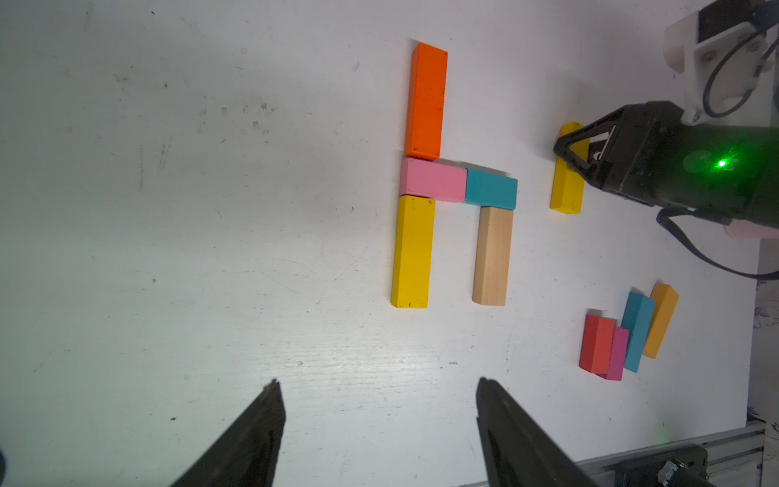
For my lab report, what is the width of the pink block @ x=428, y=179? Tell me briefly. I'd estimate 29 mm.
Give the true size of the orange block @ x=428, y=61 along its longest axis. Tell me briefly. Looks like 90 mm.
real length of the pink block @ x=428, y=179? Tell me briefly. About 60 mm, I think.
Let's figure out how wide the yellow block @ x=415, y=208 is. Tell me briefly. About 32 mm, judging by the image.
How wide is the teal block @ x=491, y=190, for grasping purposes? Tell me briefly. Somewhere near 29 mm.
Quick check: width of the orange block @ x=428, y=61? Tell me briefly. 31 mm, roughly.
